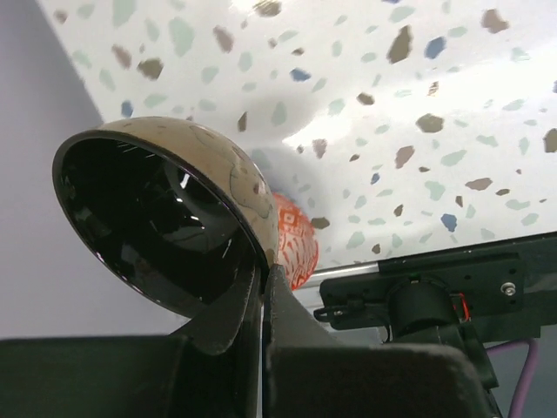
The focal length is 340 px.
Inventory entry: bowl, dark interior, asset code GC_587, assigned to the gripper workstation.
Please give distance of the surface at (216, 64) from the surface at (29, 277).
about 9.0 in

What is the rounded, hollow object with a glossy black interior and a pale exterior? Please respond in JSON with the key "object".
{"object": "bowl"}

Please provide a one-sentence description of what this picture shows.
A bowl with a dark interior is positioned at the end of a black gripper above a speckled white surface, with a reddish-orange object partly hidden behind it and black mechanical equipment at the lower right.

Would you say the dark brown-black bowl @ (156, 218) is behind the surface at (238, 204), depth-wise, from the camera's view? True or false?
true

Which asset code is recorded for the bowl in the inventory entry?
The recorded asset code is GC_587.

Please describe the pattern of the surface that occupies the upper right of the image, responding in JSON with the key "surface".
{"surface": "white terrazzo-style pattern with green, brown and blue flecks"}

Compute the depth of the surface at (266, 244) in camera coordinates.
about 5.1 in

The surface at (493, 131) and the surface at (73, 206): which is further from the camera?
the surface at (493, 131)

